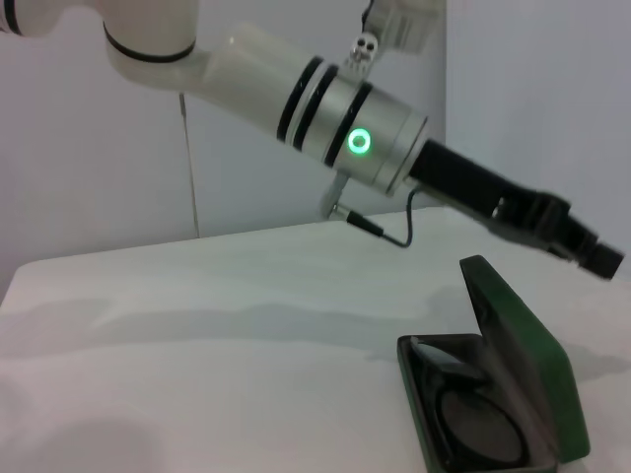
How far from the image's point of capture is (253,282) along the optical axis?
0.626 metres

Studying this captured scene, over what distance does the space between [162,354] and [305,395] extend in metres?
0.132

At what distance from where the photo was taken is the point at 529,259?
2.218 ft

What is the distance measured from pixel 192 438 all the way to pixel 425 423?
0.478 feet

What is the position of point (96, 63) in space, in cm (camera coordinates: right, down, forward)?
(-25.7, -19.9, 68.5)

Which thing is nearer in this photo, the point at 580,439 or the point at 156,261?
the point at 580,439

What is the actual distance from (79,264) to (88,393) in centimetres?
28.9

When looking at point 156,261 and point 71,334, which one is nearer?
point 71,334

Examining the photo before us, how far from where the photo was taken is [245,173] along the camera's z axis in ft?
2.589

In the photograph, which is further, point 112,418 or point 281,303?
point 281,303

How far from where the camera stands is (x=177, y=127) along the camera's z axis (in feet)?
2.422

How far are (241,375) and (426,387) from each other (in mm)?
137

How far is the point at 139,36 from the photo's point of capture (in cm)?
35.0

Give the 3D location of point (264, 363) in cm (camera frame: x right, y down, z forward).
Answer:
(-4.5, 9.7, 46.5)

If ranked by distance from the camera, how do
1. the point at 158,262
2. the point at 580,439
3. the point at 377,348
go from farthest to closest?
1. the point at 158,262
2. the point at 377,348
3. the point at 580,439

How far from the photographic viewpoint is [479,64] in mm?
744

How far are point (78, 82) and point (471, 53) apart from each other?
0.473 m

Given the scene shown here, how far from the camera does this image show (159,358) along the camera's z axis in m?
0.474

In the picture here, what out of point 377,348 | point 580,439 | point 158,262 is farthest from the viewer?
point 158,262

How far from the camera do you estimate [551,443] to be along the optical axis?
34.2 cm

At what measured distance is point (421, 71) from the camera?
80.8 centimetres

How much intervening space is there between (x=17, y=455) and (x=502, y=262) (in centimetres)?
50.3

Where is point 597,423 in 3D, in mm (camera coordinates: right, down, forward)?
(177, 119, 388)
